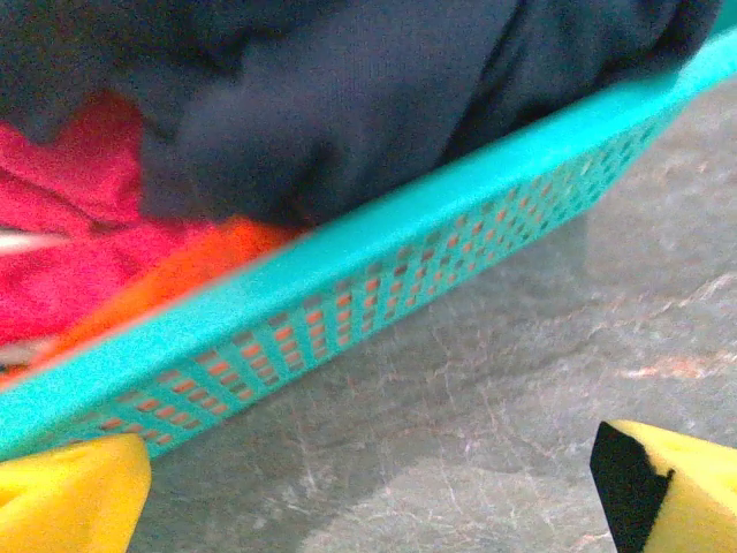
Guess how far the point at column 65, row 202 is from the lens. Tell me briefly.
The camera sees the point at column 65, row 202 at a depth of 18.7 centimetres.

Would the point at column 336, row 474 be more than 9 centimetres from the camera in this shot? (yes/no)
Yes.

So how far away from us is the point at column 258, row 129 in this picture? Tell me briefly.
In camera coordinates, the point at column 258, row 129 has a depth of 8.7 centimetres.

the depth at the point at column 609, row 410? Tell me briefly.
The point at column 609, row 410 appears at a camera distance of 17.4 centimetres.

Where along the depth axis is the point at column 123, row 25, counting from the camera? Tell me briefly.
In this image, the depth of the point at column 123, row 25 is roughly 13.5 centimetres.

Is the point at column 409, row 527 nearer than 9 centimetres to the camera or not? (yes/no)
No.

